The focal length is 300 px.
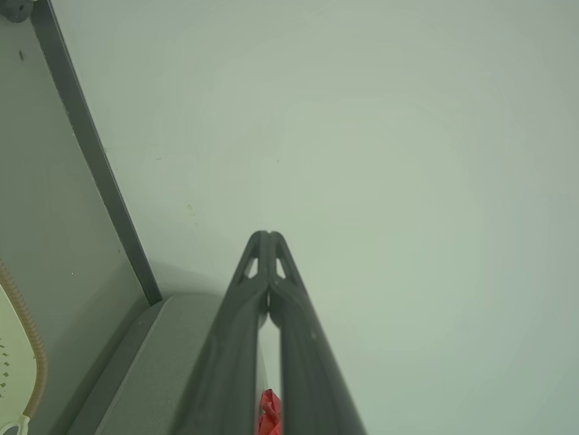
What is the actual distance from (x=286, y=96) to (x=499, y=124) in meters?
0.404

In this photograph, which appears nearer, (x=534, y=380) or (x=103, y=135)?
(x=103, y=135)

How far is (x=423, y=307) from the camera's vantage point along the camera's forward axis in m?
0.810

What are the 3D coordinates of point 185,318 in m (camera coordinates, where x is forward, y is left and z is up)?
(0.711, 0.261, -0.254)

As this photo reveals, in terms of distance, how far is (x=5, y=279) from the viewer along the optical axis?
30.4 centimetres

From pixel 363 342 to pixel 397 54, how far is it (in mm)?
752

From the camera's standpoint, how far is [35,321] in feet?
1.569

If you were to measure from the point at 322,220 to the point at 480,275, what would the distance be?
0.417 m

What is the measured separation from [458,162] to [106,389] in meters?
0.859

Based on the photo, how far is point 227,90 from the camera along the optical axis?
0.561m

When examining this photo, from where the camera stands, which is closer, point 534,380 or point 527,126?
point 527,126

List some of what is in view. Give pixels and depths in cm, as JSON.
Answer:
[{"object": "pale wall", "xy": [419, 182], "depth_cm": 64.6}]

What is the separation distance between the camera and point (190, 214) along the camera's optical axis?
0.694 metres

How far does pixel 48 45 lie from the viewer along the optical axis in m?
0.513

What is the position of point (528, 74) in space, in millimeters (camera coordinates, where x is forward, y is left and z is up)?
(541, -417, 250)

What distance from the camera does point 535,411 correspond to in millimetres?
997

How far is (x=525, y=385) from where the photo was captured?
93.2cm
